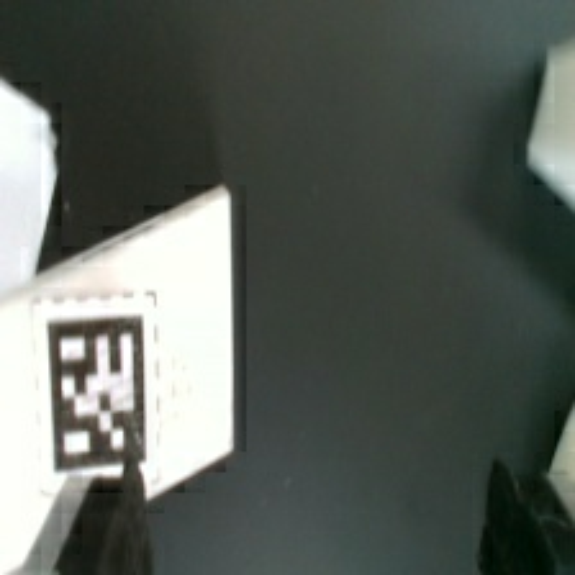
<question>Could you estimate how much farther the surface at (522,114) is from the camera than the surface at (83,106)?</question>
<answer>1.1 inches</answer>
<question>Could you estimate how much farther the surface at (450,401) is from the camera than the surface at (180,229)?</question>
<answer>2.4 inches</answer>
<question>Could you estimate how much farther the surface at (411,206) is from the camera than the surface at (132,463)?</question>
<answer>2.0 inches</answer>
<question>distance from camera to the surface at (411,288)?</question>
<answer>5.7 inches</answer>
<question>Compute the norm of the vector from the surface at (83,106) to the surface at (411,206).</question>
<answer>4.2 inches</answer>
